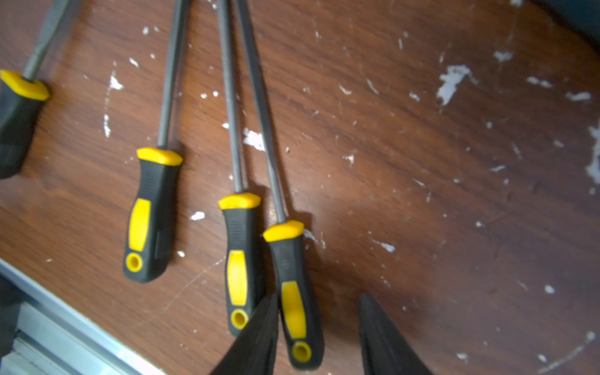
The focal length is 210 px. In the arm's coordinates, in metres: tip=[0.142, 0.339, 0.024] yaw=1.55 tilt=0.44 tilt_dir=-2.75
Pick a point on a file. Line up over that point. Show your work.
File: at (292, 275)
Spot straight below the gripper: (314, 310)
Gap right in the picture ~ -0.009 m
Gap up in the picture ~ 0.017 m
Picture right, in the arm's axes = (cos(yaw), sin(yaw)) = (cos(1.55), sin(1.55)) = (0.021, 1.000)
Picture up, in the arm's axes = (-sin(yaw), cos(yaw)) = (-1.000, 0.021)
Move = gap right * picture right + gap up * picture up = -0.009 * (0.021, 1.000) + 0.017 * (-1.000, 0.021) = (-0.017, -0.009) m
Target = tip + move = (0.142, 0.339) + (-0.017, -0.009) = (0.125, 0.330) m
Distance to move = sqrt((-0.017)**2 + (-0.009)**2) = 0.019 m
Lined up before moving (within 0.02 m)? 0.019 < 0.02, so yes
